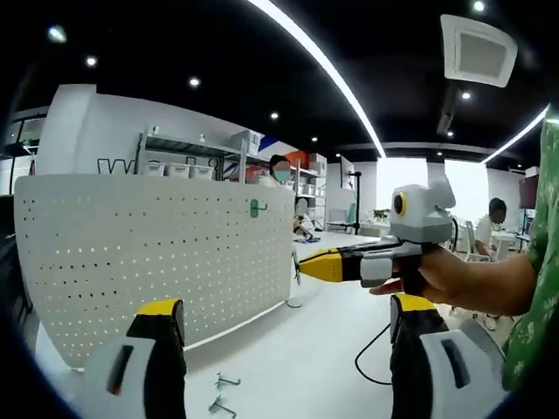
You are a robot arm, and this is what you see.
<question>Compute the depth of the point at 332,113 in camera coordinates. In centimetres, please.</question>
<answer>330.7 centimetres</answer>
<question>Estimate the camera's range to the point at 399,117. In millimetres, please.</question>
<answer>2914 millimetres</answer>
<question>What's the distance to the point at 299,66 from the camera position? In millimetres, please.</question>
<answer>1939 millimetres</answer>
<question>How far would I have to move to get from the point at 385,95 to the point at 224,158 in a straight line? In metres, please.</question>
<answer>3.057 metres</answer>
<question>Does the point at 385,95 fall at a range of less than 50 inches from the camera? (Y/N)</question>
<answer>N</answer>
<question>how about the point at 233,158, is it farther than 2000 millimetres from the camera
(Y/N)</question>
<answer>Y</answer>
